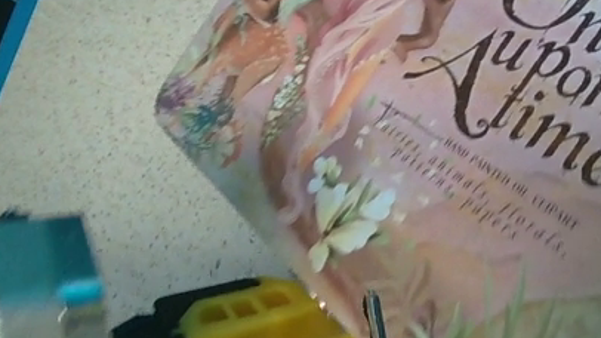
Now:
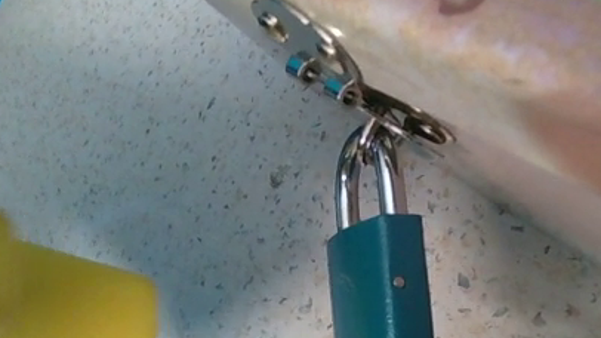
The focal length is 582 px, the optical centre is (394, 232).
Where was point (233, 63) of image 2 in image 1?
[227, 231]
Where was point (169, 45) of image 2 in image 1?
[167, 213]
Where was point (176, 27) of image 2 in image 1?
[169, 198]
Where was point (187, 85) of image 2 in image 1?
[193, 248]
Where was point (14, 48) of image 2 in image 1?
[7, 206]
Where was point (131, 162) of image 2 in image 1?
hidden
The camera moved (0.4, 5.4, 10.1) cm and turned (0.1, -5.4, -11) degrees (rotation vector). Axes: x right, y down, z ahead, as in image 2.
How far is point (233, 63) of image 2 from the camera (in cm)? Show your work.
In image 1: (227, 231)
Lens distortion: small
With the camera's turn undone = (227, 231) rotated by (-0.1, 5.4, 11) degrees = (288, 206)
Parallax in y = 206 - 63 = 143 px
Pixels from centre = 206 - 232 = -26 px
Depth = (focal length · move down - pixels from centre · move ahead) / parallax = (582 · 5.4 - (-26) · 10.1) / 143 = (3142.8 - (-262.6)) / 143 = 3405.4 / 143 = 23.8 cm
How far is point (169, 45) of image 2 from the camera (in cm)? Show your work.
In image 1: (167, 213)
Lens distortion: small
With the camera's turn undone = (167, 213) rotated by (-0.1, 5.4, 11) degrees = (235, 178)
Parallax in y = 178 - 45 = 133 px
Pixels from centre = 178 - 232 = -54 px
Depth = (focal length · move down - pixels from centre · move ahead) / parallax = (582 · 5.4 - (-54) · 10.1) / 133 = (3142.8 - (-545.4)) / 133 = 3688.2 / 133 = 27.7 cm
